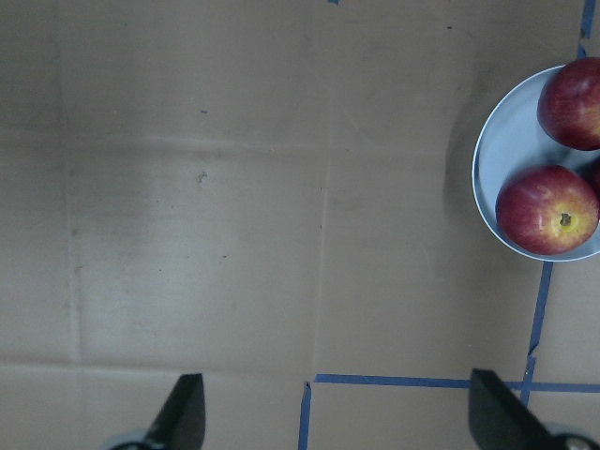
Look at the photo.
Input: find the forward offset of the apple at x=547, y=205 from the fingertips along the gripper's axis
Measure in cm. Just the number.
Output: 20.9
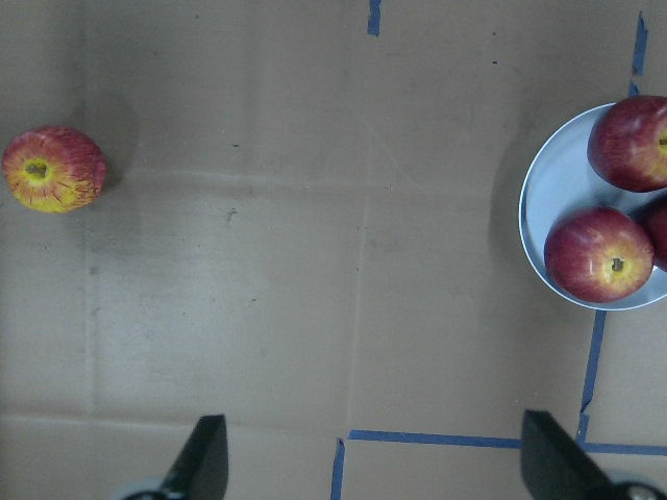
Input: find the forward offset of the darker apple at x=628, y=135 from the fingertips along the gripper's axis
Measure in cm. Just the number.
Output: 22.2
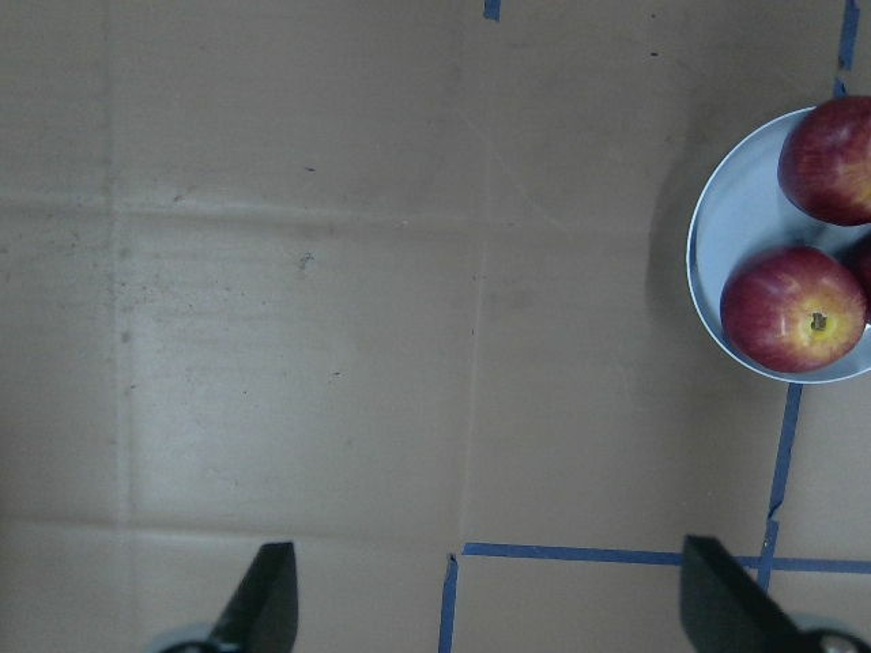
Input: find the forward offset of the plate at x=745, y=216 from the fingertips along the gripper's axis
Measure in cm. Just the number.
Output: 27.9
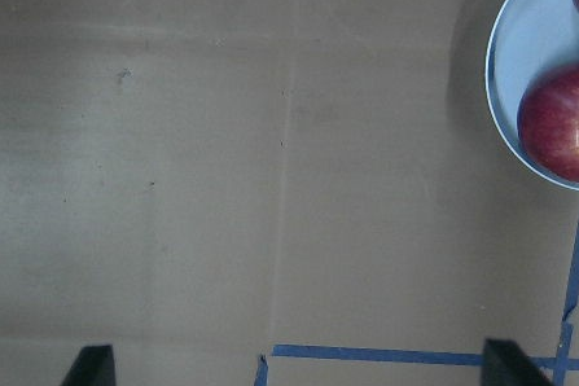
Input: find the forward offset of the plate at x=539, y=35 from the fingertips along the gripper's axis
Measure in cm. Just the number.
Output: 27.9
